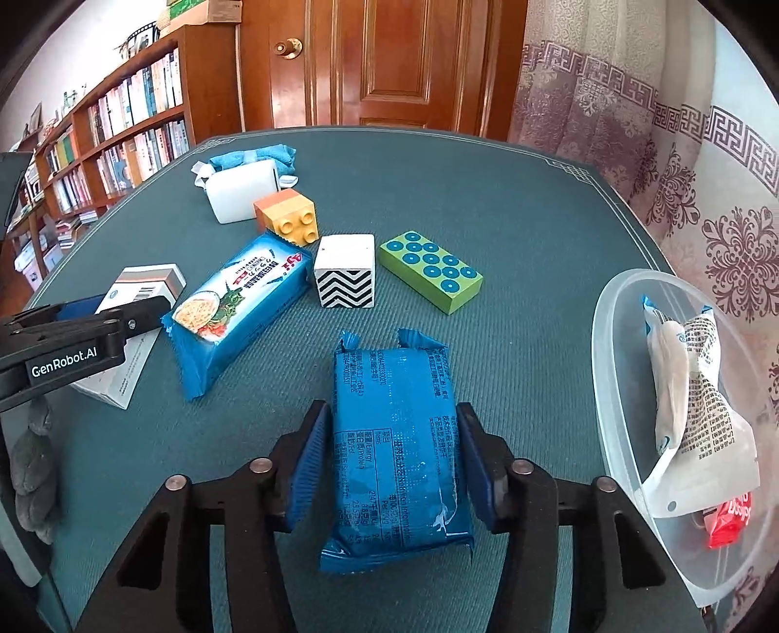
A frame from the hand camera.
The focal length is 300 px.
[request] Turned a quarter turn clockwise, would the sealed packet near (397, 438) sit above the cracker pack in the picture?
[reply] no
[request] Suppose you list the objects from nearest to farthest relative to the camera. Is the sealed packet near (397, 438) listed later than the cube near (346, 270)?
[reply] no
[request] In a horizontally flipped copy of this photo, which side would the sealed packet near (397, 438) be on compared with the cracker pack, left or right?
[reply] left
